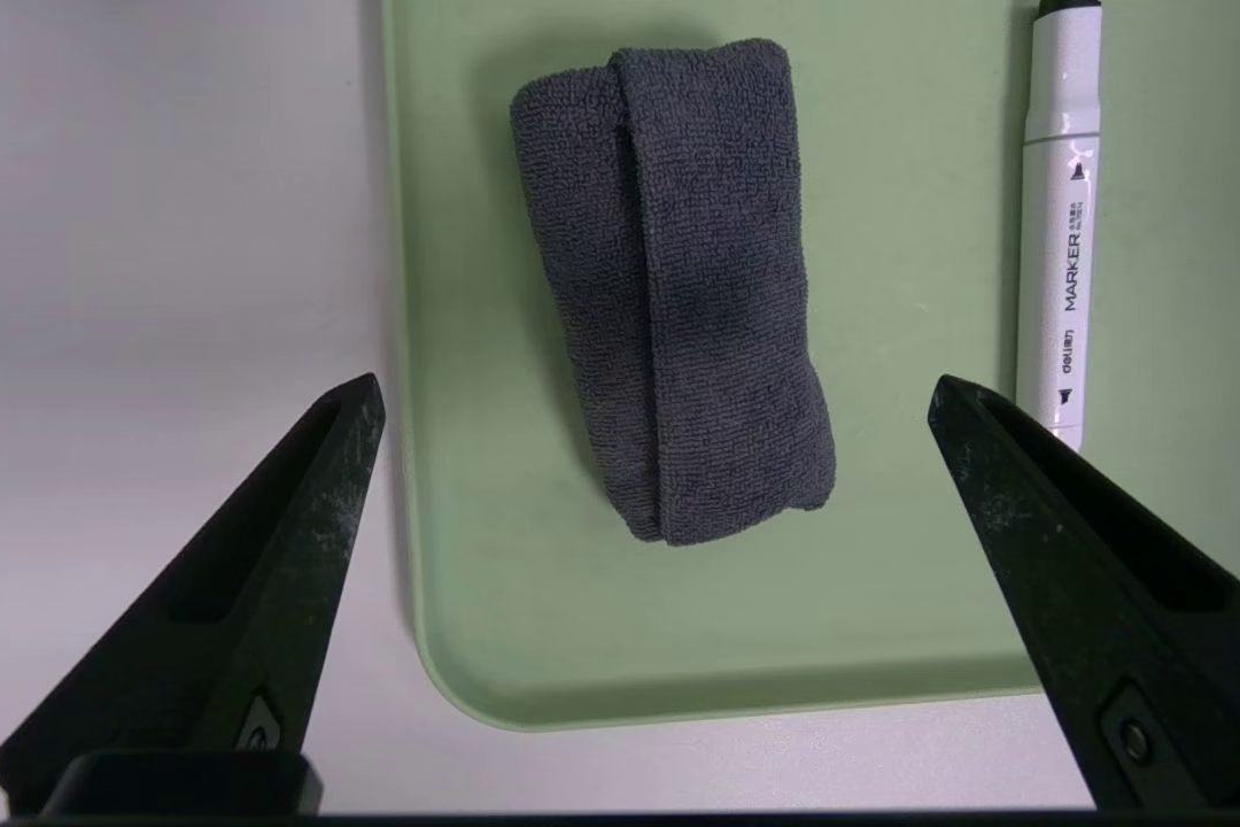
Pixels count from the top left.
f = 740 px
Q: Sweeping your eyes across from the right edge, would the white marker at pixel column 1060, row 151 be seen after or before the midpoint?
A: Before
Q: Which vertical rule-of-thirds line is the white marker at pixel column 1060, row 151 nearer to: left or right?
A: Right
